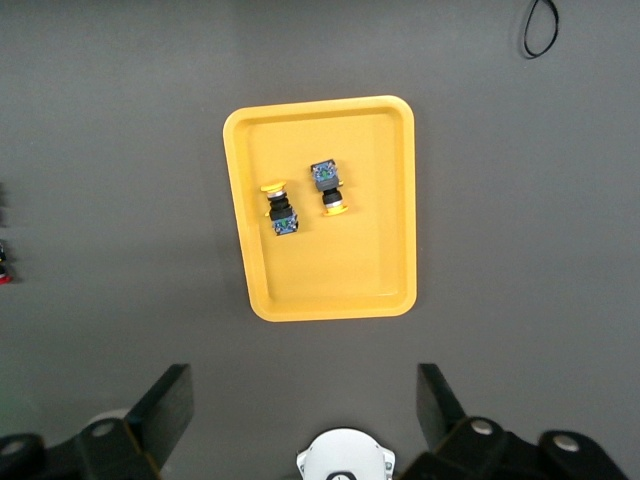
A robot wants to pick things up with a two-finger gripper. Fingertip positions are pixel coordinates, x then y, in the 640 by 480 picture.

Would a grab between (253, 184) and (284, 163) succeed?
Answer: No

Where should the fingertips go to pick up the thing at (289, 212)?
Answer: [[265, 210], [299, 201]]

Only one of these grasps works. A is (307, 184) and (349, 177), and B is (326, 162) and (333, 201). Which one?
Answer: A

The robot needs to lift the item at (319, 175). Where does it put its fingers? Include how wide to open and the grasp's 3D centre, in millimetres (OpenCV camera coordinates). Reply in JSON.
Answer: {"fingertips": [[313, 191], [349, 179]], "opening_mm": 56, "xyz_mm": [13, -84, 579]}

